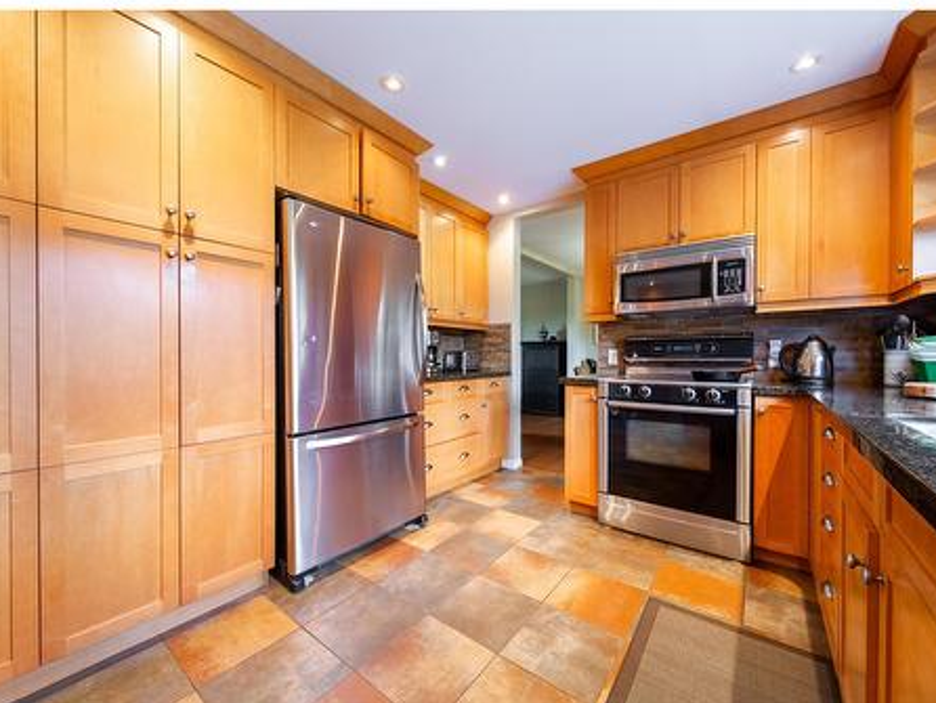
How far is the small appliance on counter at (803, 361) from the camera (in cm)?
198.7
